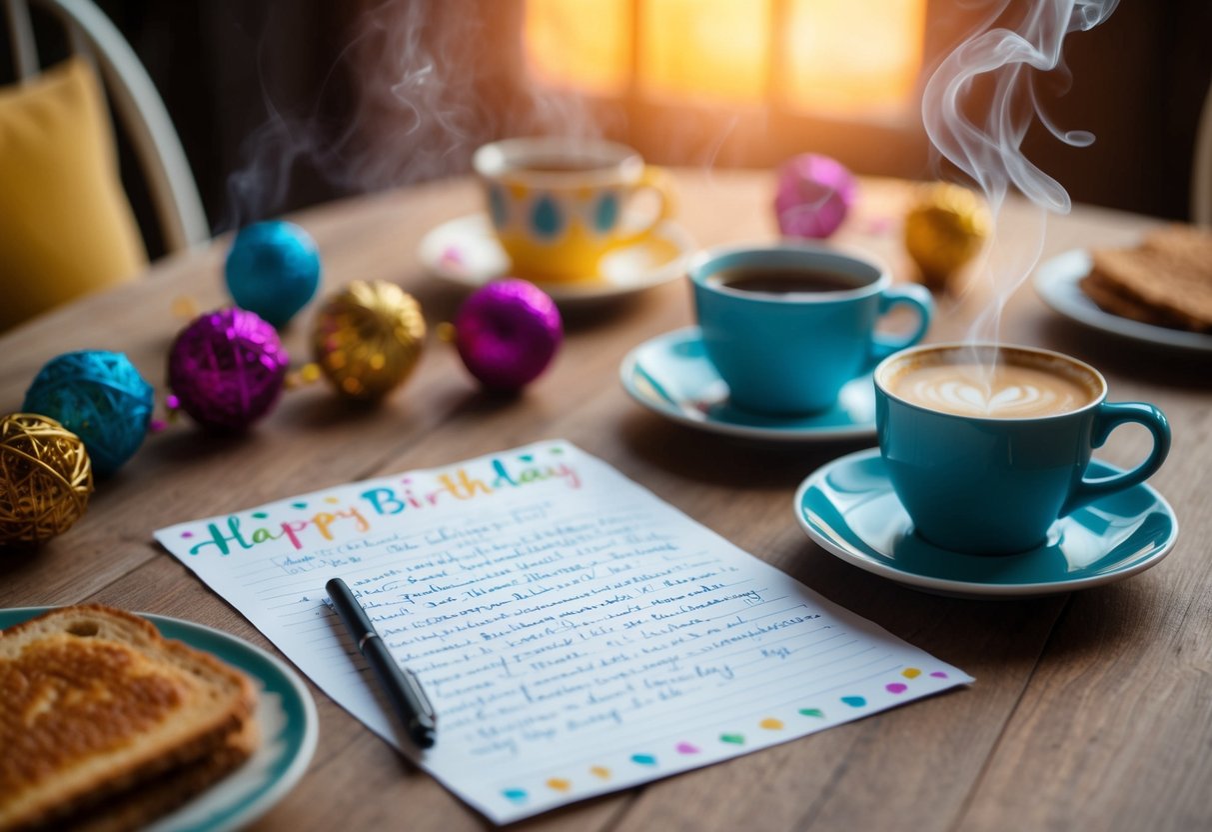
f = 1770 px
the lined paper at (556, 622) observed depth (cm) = 66.4
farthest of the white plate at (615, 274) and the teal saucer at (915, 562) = white plate
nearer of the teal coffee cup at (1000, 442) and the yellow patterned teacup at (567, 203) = teal coffee cup
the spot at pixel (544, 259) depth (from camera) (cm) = 101.1
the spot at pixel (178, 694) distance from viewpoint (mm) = 581
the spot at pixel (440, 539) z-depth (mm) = 725
